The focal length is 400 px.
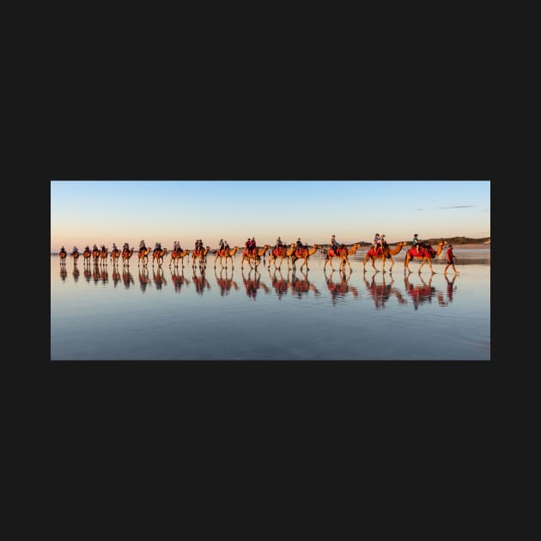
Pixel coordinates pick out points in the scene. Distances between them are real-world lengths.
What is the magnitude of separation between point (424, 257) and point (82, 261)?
43.9 m

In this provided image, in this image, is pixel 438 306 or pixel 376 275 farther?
pixel 376 275

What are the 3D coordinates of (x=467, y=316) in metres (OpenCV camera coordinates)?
(4.94, 1.15, 9.96)

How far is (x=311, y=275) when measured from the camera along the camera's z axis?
926 inches

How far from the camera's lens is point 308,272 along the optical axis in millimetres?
25688

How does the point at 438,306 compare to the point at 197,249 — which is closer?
the point at 438,306

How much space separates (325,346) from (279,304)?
468 centimetres

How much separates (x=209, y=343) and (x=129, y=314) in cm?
394

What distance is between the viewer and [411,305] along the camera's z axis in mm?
11367

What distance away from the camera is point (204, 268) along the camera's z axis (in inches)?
1286

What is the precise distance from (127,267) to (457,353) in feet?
111

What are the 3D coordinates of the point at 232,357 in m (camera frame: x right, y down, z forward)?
(-0.66, 1.51, 6.90)

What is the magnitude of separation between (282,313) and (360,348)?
11.7 feet

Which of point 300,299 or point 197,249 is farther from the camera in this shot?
point 197,249

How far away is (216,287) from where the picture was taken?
17250 millimetres

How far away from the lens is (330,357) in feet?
22.6

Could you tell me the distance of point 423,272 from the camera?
22469mm

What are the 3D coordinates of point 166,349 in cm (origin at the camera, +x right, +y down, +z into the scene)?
(-194, 146, 741)

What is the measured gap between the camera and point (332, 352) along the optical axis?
23.3 ft

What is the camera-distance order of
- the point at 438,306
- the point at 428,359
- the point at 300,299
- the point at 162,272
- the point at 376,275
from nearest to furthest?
the point at 428,359
the point at 438,306
the point at 300,299
the point at 376,275
the point at 162,272

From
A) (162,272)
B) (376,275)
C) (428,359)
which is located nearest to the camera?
(428,359)

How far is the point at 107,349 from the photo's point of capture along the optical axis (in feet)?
24.6

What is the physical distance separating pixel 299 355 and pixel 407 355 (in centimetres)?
190
